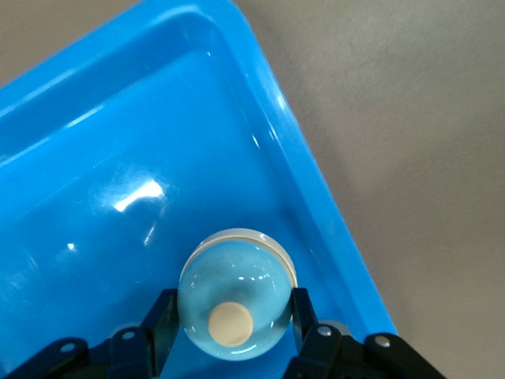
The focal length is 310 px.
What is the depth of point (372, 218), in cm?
19.3
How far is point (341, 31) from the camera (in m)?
0.181
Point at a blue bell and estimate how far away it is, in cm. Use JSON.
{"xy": [234, 296], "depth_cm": 13.0}
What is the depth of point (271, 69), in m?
0.186
